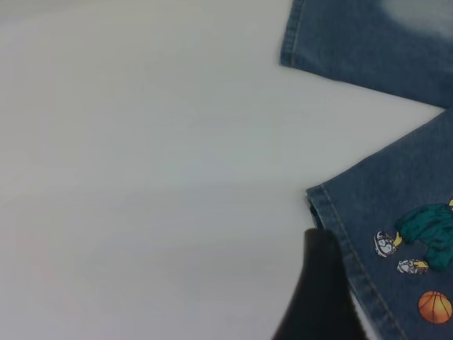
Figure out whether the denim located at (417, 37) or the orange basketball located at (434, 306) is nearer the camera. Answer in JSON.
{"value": "orange basketball"}
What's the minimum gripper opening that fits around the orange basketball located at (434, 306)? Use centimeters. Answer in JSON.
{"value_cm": 2.9}
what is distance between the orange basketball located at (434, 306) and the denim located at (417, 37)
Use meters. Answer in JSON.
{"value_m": 0.351}
